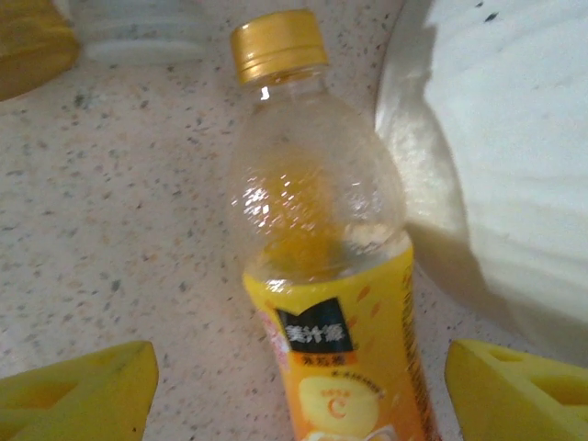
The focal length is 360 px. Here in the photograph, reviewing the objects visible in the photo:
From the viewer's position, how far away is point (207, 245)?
0.15 metres

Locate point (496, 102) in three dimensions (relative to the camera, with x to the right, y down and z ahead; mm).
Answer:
(56, -34, 99)

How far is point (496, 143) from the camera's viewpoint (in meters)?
0.10

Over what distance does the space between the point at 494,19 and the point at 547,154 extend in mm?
43

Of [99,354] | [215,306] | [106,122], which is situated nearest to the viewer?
[99,354]

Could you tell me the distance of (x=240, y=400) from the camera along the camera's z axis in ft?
0.56

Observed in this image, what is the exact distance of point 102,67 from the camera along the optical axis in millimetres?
132

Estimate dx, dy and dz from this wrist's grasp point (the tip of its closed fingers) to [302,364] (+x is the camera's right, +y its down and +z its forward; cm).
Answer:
(0.1, 1.3, 2.8)

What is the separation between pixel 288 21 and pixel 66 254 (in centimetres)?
11.7

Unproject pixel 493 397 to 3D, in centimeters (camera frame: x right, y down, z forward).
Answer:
(4.0, 3.5, 7.2)

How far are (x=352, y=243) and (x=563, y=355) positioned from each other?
0.08 m

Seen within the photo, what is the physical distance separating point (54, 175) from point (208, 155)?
57mm

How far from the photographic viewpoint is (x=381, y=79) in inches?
6.34

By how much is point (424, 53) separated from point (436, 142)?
0.03 m

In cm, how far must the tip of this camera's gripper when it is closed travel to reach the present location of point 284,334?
2.7

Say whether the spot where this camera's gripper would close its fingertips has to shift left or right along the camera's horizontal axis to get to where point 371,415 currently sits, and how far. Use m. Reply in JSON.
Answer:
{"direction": "right", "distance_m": 0.025}

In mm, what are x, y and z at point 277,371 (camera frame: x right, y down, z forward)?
(-9, 72, 175)

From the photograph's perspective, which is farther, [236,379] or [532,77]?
[236,379]

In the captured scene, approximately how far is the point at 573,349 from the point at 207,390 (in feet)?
0.47

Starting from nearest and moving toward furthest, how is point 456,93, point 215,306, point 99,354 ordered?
point 99,354, point 456,93, point 215,306

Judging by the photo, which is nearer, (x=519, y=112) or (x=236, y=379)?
(x=519, y=112)

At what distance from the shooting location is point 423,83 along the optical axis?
13.1 cm

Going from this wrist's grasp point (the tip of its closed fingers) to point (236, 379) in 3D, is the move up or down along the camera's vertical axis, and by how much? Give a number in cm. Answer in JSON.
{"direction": "down", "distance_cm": 3.9}

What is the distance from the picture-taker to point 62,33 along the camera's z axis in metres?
0.10

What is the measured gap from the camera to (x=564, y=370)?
0.07 metres

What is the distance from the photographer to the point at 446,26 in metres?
0.12
